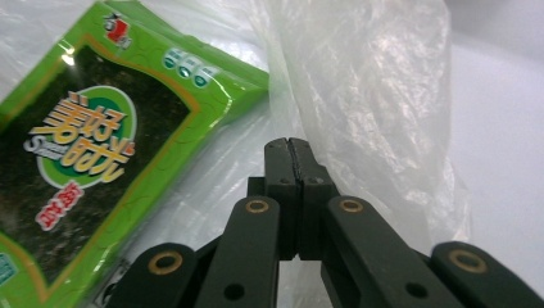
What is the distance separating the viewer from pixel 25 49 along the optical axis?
0.180 metres

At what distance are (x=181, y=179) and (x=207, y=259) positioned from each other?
0.192 ft

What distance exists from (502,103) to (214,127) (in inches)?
4.66

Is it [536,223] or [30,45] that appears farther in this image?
[30,45]

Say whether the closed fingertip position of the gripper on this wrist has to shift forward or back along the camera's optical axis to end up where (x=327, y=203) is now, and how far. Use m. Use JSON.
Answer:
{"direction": "back", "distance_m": 0.038}

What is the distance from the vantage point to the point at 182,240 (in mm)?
118

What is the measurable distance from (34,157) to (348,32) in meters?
0.162

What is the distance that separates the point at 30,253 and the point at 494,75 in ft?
0.679

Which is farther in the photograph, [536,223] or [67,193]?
[67,193]

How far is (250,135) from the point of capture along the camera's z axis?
0.127 metres

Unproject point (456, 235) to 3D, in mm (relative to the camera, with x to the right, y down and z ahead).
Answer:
(58, 26, 87)

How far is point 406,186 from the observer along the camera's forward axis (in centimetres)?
9.9

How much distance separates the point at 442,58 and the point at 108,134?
15.2 centimetres

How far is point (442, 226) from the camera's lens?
91 mm

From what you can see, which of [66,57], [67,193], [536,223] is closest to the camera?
[536,223]

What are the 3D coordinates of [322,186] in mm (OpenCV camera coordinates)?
(14, 9, 79)

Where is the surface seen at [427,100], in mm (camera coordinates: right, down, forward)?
(60, -20, 107)

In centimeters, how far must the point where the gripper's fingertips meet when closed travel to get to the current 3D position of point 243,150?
2.9

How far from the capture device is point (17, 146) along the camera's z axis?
0.134 m

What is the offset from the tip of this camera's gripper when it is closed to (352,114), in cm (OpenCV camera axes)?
(2.6, -2.3, 0.7)

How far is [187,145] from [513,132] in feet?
0.425

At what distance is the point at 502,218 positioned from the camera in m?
0.100

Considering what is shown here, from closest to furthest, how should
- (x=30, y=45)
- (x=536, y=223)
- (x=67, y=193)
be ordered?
(x=536, y=223) → (x=67, y=193) → (x=30, y=45)

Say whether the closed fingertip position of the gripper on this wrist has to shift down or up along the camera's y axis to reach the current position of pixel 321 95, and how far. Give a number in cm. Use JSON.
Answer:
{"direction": "up", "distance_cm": 3.2}

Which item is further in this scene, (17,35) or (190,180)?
(17,35)

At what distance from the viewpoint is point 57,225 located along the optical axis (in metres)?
0.115

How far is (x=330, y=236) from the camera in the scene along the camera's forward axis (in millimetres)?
74
